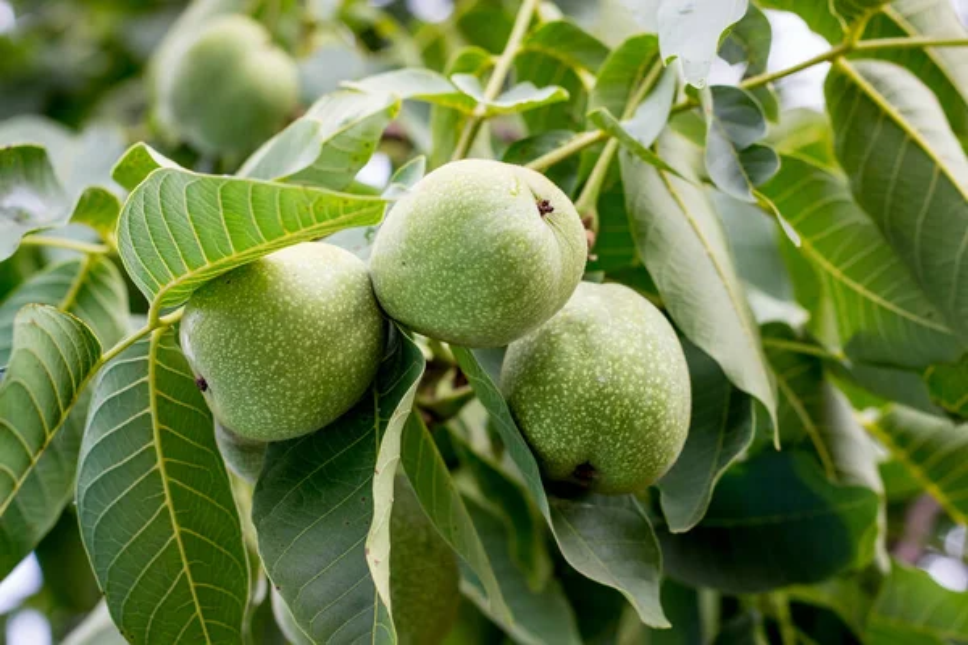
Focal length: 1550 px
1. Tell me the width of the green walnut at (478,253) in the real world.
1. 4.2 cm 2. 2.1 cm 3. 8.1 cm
1
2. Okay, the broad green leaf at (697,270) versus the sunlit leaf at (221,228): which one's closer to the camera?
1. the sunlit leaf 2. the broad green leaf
1
